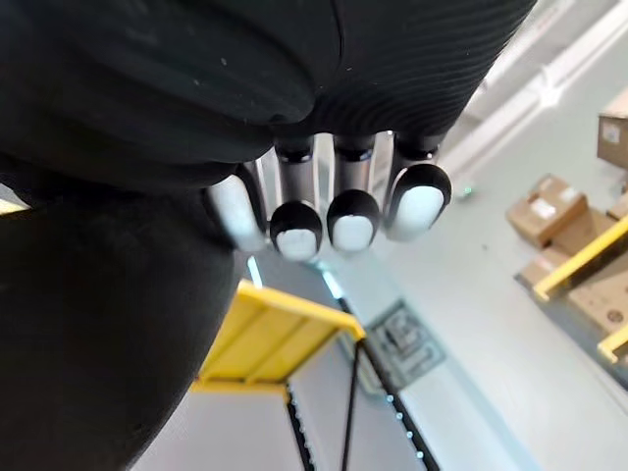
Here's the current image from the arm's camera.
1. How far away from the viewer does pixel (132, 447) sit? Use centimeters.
7.9 centimeters
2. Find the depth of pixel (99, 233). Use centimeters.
7.2 centimeters
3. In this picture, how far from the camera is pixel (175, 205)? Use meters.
0.089 meters
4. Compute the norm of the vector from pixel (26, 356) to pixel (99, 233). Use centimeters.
3.2 centimeters
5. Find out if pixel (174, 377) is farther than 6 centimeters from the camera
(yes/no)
Yes
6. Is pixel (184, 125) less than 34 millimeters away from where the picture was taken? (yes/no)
No
